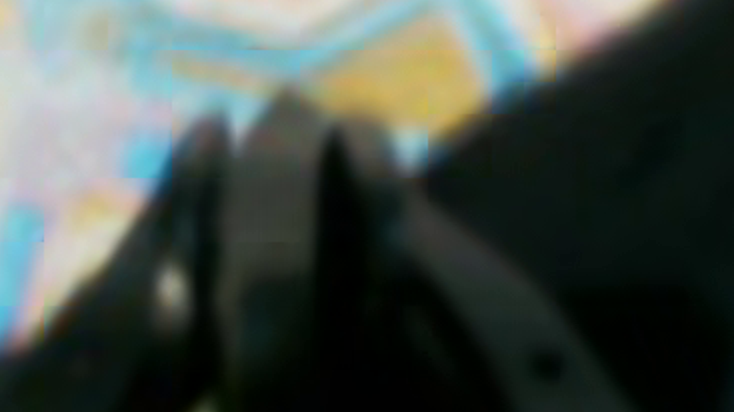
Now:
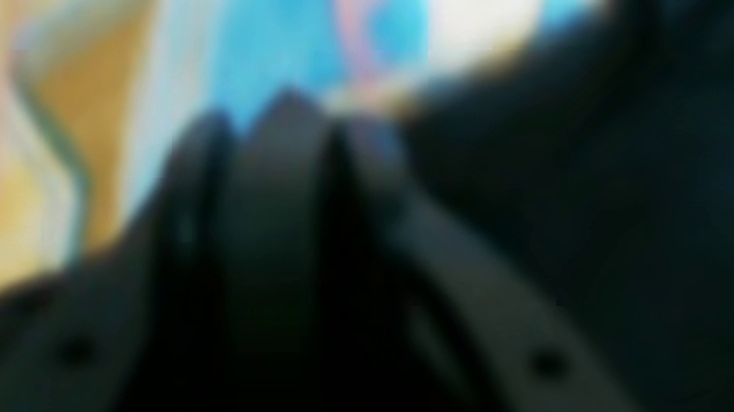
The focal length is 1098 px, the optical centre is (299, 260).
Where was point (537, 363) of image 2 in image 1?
on the gripper
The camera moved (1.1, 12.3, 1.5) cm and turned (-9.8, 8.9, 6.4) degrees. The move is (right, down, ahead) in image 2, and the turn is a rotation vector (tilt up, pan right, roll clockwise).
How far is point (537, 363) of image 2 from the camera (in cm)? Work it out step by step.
In image 1: it moves with the camera, so can't triangulate
Estimated depth ≈ 8.2 cm
